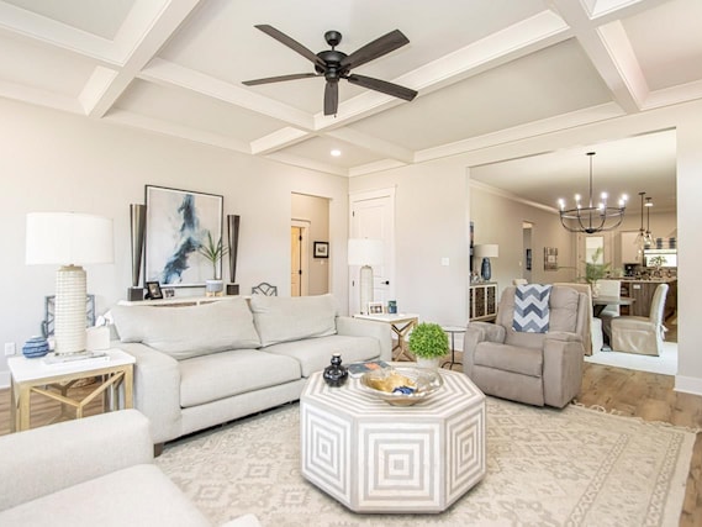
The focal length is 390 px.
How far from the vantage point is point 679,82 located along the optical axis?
11.2 ft

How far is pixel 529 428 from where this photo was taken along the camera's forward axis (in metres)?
2.68

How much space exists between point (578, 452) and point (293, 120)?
371 cm

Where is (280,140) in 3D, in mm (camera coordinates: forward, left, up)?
(4764, 860, 1507)

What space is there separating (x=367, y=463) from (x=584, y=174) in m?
6.77

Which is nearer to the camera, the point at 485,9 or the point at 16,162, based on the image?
the point at 485,9

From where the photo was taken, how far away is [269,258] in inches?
215

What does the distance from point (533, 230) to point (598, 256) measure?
3.25 metres

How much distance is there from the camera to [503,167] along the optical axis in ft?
20.3

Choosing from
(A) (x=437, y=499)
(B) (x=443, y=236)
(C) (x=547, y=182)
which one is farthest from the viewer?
(C) (x=547, y=182)

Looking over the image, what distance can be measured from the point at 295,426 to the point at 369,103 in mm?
2865

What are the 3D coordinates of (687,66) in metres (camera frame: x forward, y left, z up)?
(3.13, -2.70, 1.58)

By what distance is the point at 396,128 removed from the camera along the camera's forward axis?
4.60 meters

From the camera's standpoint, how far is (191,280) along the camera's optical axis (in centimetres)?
465

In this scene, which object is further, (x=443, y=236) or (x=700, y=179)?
(x=443, y=236)

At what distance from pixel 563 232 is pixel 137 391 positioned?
11.9 m

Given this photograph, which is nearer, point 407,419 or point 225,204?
point 407,419

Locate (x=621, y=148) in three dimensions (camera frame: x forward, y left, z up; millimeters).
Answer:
(5214, -3604, 1531)

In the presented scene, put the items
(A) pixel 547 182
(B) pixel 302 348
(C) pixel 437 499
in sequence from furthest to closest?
(A) pixel 547 182, (B) pixel 302 348, (C) pixel 437 499

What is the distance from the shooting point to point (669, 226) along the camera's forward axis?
10399 millimetres

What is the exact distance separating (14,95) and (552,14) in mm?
4407

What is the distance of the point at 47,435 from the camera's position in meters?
1.29

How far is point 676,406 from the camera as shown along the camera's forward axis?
124 inches
